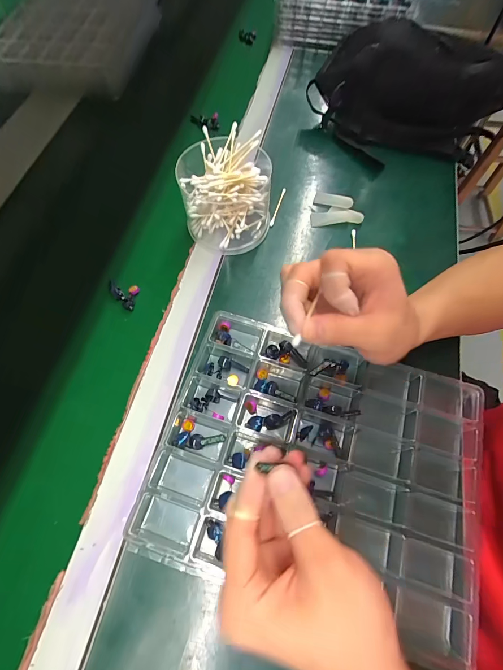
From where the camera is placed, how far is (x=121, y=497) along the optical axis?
1.003ft

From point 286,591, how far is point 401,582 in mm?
140

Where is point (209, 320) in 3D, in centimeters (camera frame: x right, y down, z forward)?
(-4.7, -1.6, 37.1)

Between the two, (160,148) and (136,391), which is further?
(160,148)

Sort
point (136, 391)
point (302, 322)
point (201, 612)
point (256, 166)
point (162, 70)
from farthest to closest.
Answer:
point (162, 70) > point (256, 166) > point (136, 391) > point (201, 612) > point (302, 322)

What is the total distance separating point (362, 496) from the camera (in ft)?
0.997

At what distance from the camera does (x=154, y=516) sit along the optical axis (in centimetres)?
30.0

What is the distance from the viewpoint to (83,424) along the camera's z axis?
855 millimetres

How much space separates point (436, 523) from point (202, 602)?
21.4 cm

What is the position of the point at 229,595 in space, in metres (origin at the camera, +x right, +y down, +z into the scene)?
(-0.012, 0.140, 0.175)

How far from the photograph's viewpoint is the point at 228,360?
349mm

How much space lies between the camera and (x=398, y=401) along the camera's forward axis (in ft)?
1.129

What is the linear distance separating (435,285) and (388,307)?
0.396ft

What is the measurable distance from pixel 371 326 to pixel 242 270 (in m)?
0.214

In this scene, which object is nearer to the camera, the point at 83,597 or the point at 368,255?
the point at 368,255

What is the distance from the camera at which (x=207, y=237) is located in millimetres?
426

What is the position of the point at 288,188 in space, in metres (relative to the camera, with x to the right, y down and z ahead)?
(0.053, -0.210, 0.470)

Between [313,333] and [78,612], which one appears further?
[78,612]

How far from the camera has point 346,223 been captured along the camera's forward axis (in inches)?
17.30

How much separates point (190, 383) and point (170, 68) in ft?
2.691

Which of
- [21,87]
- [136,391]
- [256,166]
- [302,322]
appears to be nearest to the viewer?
[302,322]

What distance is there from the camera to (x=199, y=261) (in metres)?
0.416

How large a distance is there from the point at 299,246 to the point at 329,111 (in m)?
0.264
